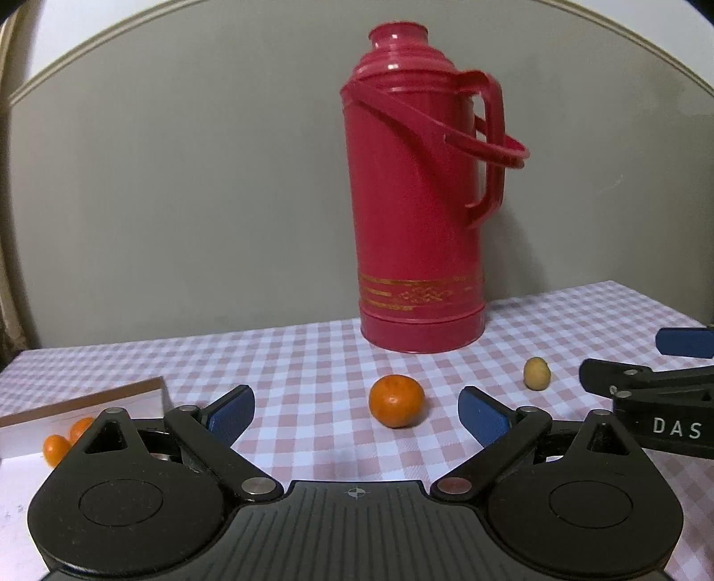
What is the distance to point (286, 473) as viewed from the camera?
0.201 m

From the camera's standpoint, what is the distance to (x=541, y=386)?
25.0 cm

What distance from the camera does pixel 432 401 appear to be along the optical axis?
0.265 m

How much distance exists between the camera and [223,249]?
44.4 cm

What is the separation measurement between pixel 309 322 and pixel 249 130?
11.42 inches

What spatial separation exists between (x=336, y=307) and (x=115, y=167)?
0.419 metres

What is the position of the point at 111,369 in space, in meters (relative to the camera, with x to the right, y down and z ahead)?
(-0.323, 0.081, 0.345)

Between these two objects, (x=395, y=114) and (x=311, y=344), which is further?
(x=311, y=344)

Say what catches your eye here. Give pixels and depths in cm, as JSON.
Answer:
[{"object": "checked tablecloth", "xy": [313, 358], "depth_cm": 35.6}, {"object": "orange mandarin", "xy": [396, 401], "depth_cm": 22.4}, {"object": "red thermos", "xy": [420, 201], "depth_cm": 29.5}, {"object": "shallow box", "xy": [89, 402], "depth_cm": 21.0}]

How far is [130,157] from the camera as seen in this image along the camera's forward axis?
1.255ft

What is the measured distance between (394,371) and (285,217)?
0.847 feet

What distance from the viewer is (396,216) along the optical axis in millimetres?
308

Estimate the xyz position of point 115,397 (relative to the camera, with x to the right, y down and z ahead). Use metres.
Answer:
(-0.206, 0.076, 0.222)

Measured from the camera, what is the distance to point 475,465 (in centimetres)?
6.8

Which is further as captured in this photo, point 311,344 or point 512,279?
point 512,279

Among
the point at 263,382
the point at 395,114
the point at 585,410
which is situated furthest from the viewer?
the point at 263,382

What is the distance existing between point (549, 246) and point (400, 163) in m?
0.333

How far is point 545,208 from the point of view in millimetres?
454
